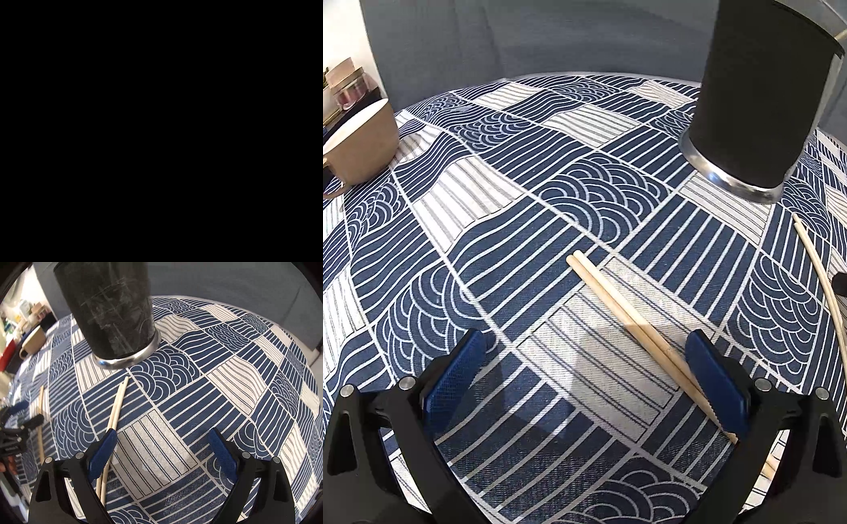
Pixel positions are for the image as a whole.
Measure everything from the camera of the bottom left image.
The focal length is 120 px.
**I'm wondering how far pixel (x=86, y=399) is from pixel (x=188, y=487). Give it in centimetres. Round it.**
16 cm

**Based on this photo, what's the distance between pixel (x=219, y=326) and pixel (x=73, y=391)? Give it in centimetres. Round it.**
28 cm

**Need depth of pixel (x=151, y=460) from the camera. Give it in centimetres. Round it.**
11 cm

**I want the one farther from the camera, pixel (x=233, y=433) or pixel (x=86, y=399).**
pixel (x=86, y=399)

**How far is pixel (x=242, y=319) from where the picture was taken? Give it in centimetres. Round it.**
21 cm

